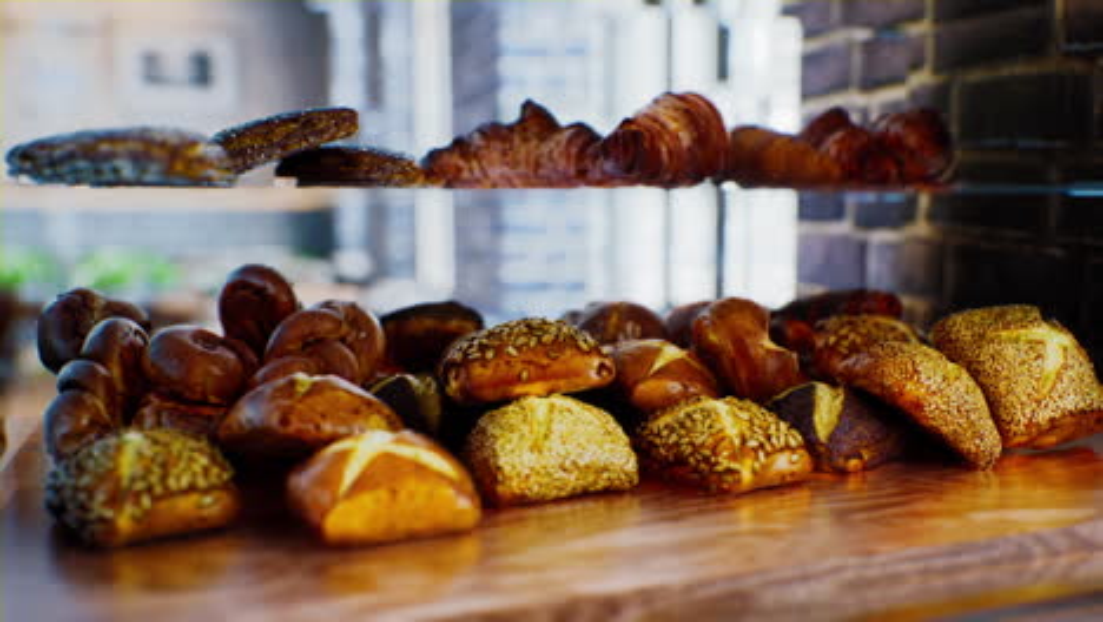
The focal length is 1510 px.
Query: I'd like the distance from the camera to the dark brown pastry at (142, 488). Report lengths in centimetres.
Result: 74.1 cm
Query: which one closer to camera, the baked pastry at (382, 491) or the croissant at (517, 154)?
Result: the baked pastry
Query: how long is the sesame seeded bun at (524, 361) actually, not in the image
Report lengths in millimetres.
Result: 96 mm
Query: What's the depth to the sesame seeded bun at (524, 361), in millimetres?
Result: 844 mm
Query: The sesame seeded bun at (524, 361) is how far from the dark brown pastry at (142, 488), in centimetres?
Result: 22.0 cm
